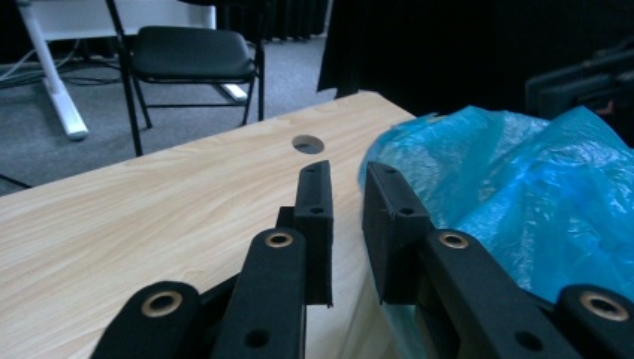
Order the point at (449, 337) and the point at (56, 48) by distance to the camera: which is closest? point at (449, 337)
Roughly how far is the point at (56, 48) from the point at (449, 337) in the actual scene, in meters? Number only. 2.13
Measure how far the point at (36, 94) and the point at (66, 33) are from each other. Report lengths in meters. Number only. 0.33
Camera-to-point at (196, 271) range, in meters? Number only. 0.31
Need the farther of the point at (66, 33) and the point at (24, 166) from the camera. point at (66, 33)
